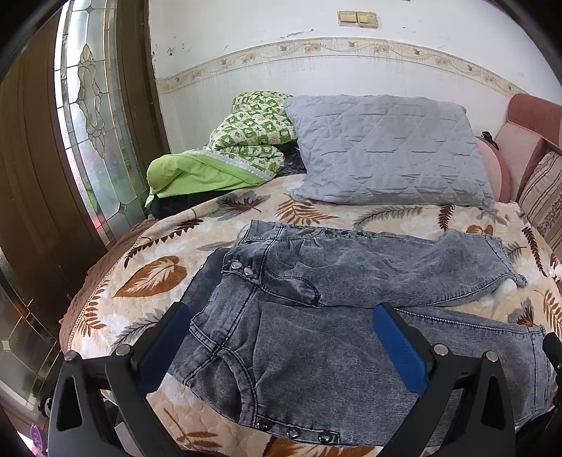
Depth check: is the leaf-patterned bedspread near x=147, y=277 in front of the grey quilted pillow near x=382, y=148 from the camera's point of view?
Yes.

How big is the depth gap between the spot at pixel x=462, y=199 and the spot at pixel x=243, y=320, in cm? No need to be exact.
Approximately 22 cm.

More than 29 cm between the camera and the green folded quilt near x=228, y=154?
Yes.

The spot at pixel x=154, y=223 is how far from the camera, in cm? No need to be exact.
Approximately 53 cm.

